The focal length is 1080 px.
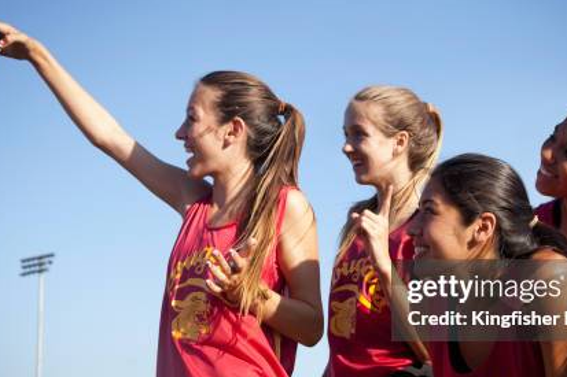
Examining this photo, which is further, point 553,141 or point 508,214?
point 553,141

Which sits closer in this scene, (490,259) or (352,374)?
(490,259)

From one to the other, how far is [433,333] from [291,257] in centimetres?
72

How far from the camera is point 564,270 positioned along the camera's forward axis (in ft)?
12.4

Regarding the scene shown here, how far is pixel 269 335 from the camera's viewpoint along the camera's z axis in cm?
461

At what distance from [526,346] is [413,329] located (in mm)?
1044

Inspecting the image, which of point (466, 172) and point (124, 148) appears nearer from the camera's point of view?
point (466, 172)

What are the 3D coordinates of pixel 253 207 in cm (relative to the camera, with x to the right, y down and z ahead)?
(-13, 9, 477)

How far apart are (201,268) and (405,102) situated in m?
1.56

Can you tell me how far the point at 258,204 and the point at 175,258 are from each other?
46 cm

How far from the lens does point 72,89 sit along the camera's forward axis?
5229 millimetres

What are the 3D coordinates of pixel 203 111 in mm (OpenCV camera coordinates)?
(-368, -355, 4989)

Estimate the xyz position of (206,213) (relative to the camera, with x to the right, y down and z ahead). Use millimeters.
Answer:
(-353, 114, 4957)

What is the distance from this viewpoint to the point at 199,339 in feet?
14.9

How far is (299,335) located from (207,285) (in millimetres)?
492

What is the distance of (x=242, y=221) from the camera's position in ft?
15.7

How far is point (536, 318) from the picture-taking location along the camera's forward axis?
3772mm

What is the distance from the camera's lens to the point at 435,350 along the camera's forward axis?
421 cm

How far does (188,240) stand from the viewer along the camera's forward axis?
4855 millimetres

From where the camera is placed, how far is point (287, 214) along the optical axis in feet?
15.7

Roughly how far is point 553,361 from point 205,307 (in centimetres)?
153
